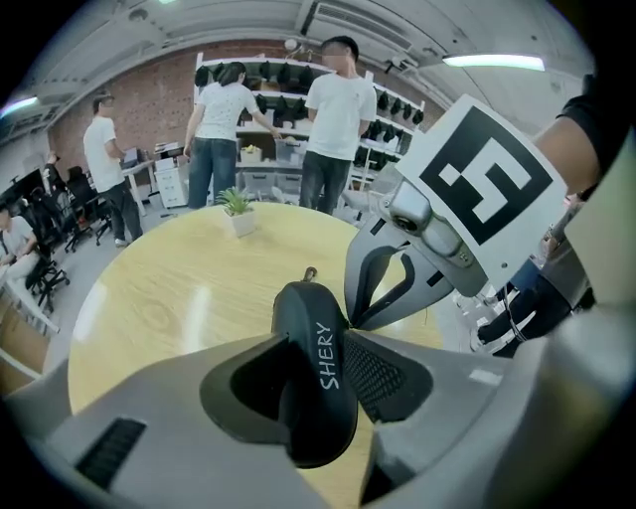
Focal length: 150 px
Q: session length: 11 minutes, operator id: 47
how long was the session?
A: the session was 11 minutes long.
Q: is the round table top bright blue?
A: no, it's a light yellowish wood color.
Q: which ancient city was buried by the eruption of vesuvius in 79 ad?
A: pompeii
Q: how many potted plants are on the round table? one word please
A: one
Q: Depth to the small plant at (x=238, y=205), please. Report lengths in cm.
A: 24.2
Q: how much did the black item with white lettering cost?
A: i can't tell its price from the photo.
